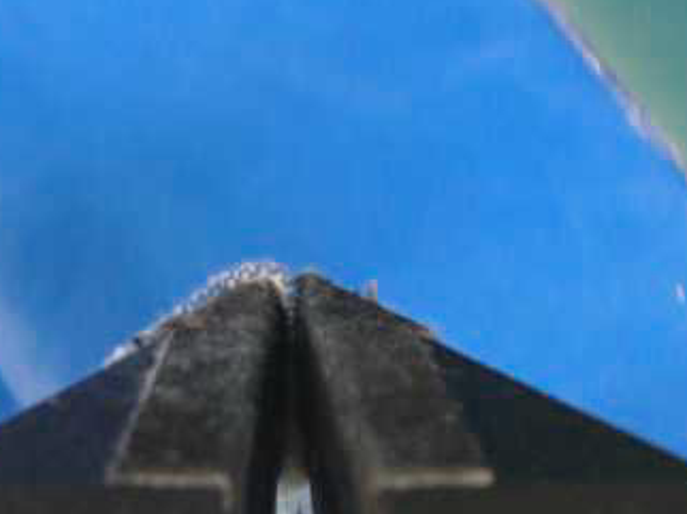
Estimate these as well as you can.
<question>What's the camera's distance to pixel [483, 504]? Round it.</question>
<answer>Pixel [483, 504] sits about 8 cm away.</answer>
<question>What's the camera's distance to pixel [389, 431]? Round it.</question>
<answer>Pixel [389, 431] sits about 10 cm away.</answer>
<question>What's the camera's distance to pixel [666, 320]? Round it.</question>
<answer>Pixel [666, 320] sits about 33 cm away.</answer>
